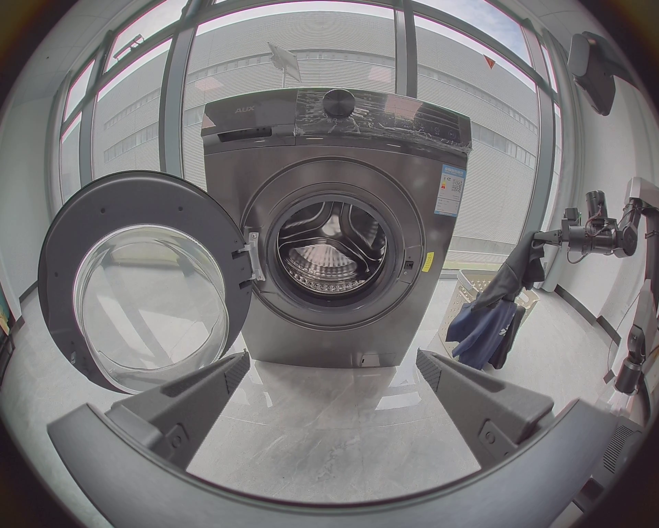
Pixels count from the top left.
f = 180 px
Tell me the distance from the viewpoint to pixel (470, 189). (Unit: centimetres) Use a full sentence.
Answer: In this image, the depth of pixel (470, 189) is roughly 104.9cm.
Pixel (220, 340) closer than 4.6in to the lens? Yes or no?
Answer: No
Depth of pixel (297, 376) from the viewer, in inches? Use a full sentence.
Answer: The camera sees pixel (297, 376) at a depth of 24.1in.
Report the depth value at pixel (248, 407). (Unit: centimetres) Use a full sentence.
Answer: Seen from the camera, pixel (248, 407) lies at a depth of 48.1cm.
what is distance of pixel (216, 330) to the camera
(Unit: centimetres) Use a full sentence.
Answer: The range from the camera to pixel (216, 330) is 29.7cm.
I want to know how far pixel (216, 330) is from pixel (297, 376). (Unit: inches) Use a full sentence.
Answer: The distance separating pixel (216, 330) and pixel (297, 376) is roughly 17.8in.
